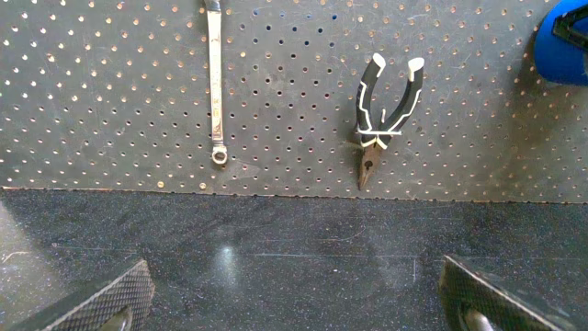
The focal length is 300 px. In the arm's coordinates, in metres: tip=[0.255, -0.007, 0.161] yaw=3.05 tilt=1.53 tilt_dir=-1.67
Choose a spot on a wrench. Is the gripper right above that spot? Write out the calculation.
Wrench: pixel (216, 84)
Going straight down, the gripper lands: below the image
Offset right in the image: about -0.092 m
Offset up in the image: about 0.249 m
Image right, in the arm's axes = (cos(yaw), sin(yaw)) = (cos(3.05), sin(3.05)) = (-0.996, 0.091)
Image up, in the arm's axes = (-sin(yaw), cos(yaw)) = (-0.091, -0.996)
Move = offset right * image right + offset up * image up = -0.092 * (-0.996, 0.091) + 0.249 * (-0.091, -0.996) = (0.069, -0.256) m
Target = tip + move = (0.255, -0.007) + (0.069, -0.256) = (0.324, -0.263) m
Length of the move = sqrt(0.069^2 + (-0.256)^2) = 0.265 m
Lined up (within 0.02 m)? 0.265 >= 0.02, so no
